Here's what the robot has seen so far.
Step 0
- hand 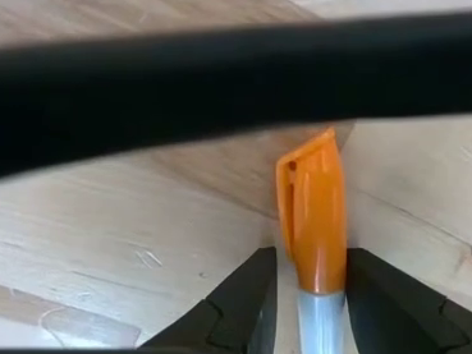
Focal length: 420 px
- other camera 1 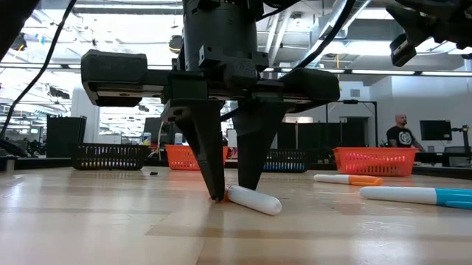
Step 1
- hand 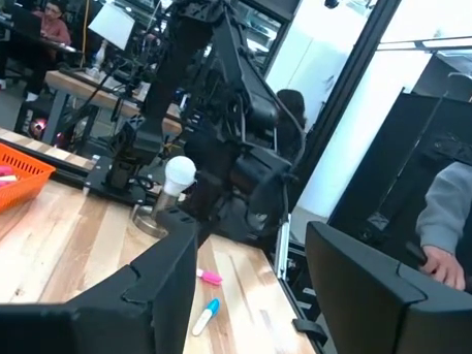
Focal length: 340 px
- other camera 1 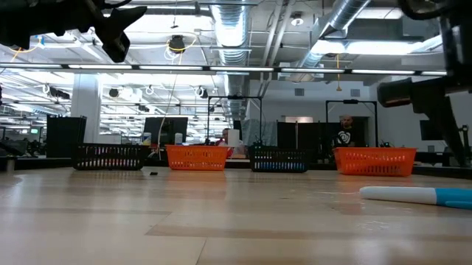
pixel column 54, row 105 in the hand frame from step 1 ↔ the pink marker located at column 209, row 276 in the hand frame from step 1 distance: 170.8cm.
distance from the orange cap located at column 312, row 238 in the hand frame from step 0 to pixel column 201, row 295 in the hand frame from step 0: 2.9cm.
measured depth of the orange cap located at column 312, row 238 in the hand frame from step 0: 8.7cm.
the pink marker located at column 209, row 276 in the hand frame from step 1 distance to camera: 57.1cm.
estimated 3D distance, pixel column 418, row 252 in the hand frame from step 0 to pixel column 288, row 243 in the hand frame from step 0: 3.0cm.
